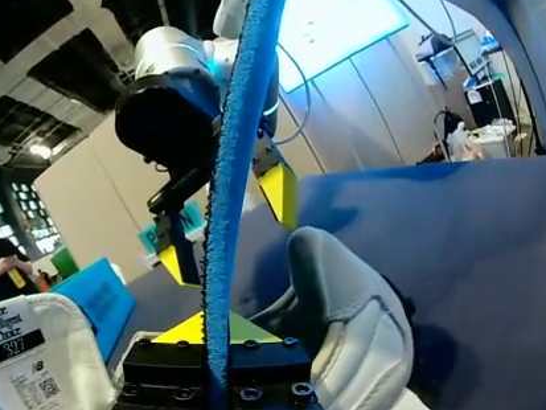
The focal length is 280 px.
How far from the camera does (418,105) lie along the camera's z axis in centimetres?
241.9

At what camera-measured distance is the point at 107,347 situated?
365 mm

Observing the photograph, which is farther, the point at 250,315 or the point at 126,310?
the point at 126,310

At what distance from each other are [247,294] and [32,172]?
26.141 ft

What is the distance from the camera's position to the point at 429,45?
2.13 metres

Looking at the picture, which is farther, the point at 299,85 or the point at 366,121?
the point at 366,121

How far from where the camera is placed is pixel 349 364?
8.7 cm

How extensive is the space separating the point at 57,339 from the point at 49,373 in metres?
0.02

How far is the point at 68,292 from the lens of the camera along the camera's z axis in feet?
1.12

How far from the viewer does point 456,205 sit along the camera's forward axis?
287 mm

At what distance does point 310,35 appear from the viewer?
1639 millimetres

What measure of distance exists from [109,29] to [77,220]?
4.24 m

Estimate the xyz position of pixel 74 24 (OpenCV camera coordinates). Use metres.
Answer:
(-3.268, -3.259, 3.205)

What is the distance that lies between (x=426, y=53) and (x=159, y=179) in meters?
2.85

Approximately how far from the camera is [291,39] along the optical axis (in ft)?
5.50

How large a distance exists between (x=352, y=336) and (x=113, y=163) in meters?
2.46

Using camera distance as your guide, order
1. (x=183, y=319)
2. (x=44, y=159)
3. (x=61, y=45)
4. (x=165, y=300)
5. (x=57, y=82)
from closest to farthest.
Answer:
(x=183, y=319)
(x=165, y=300)
(x=61, y=45)
(x=57, y=82)
(x=44, y=159)

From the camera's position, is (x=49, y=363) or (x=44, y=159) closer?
(x=49, y=363)

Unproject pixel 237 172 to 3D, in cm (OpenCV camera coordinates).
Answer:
(-0.9, -0.8, 6.8)

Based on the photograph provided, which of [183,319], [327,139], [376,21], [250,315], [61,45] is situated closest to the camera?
[250,315]

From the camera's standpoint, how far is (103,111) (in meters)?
5.58

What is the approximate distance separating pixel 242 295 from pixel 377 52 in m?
2.69

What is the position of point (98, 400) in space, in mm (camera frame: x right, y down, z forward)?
(-83, 101, 96)
